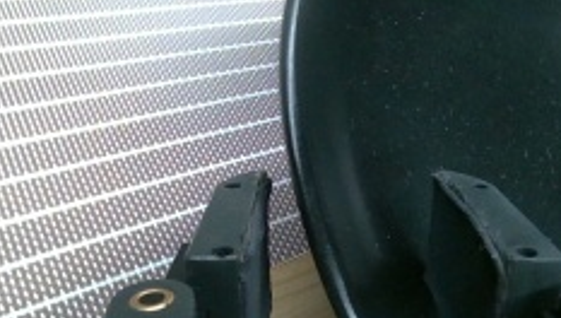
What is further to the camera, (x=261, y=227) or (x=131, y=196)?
(x=131, y=196)

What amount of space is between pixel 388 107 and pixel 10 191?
4.08 inches

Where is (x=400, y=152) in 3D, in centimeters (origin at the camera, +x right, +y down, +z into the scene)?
(2.9, -0.1, 12.6)

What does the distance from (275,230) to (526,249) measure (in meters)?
0.095

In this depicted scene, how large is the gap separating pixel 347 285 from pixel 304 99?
0.124 feet

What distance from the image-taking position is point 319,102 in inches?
4.28

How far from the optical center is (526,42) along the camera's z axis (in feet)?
0.598

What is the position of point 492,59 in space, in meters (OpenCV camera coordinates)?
(0.070, -0.033, 0.173)

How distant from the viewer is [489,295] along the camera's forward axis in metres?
0.073

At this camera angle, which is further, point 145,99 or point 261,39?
point 261,39

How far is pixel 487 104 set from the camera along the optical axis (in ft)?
0.540

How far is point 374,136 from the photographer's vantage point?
12.1 cm

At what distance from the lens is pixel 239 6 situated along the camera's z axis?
0.737 feet

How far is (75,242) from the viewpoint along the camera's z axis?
14.0cm

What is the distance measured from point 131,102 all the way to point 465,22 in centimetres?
11.4

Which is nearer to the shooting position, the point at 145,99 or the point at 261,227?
the point at 261,227

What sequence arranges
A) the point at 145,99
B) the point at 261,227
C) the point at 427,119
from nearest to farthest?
1. the point at 261,227
2. the point at 427,119
3. the point at 145,99

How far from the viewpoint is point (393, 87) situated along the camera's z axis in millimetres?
139

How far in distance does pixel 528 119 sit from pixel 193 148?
110mm

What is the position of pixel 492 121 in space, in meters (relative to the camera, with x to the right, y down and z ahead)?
(0.067, -0.012, 0.162)

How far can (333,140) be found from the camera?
4.14 inches

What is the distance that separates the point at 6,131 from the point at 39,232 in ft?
0.116

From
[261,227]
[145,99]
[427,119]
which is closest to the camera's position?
[261,227]
